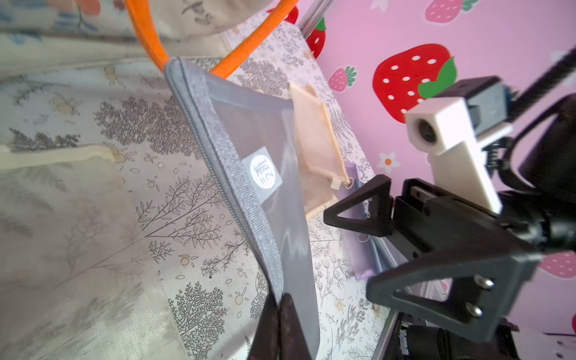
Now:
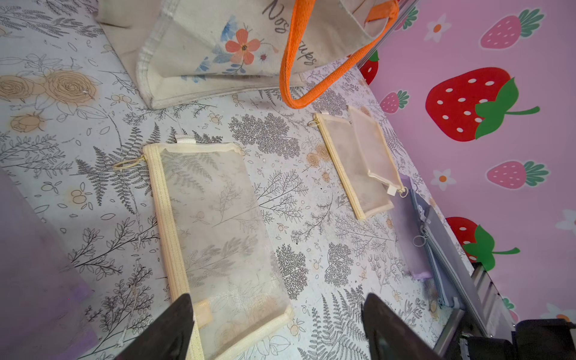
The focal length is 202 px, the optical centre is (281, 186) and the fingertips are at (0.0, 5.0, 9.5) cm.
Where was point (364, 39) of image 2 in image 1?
out of view
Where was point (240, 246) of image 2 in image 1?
[109, 308]
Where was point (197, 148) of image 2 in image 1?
[16, 160]
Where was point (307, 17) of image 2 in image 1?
out of view
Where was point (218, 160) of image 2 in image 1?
[67, 176]
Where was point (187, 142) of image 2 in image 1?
out of view
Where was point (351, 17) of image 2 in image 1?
out of view
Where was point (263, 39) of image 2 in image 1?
out of view
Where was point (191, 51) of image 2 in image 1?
out of view
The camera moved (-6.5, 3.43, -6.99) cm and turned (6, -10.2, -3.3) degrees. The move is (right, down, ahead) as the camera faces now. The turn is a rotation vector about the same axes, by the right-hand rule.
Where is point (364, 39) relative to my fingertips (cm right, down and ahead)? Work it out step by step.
In image 1: out of view, so can't triangulate
Depth by eye ~ 22.0 cm
Right of the camera ~ 9.2 cm
Down from the camera ~ -15.1 cm
From the fingertips = (right, down, depth) - fingertips = (9.2, -15.1, 22.0) - (0.0, 5.0, 9.5) = (9.2, -20.1, 12.5) cm
Between the fingers? no
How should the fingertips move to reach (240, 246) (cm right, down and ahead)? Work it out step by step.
In image 1: (109, 308)
Lens distortion: small
With the camera's turn undone = (109, 308) rotated by (-6, 10.2, 3.3) degrees = (149, 312)
Shift in x = 149 - 240 = -91 px
Pixels from centre = 149 - 281 = -132 px
Depth = (focal length * move right - pixels from centre * move ahead) / shift = (202 * (-6.5) - (-132) * (-6.99)) / (-91) = (-1313 - 922.68) / (-91) = -2235.68 / (-91) = 24.6 cm
Right of the camera ~ -4.9 cm
Down from the camera ~ 6.8 cm
From the fingertips = (right, down, depth) - fingertips = (-4.9, 6.8, 24.6) - (0.0, 5.0, 9.5) = (-4.9, 1.8, 15.1) cm
Between the fingers? no
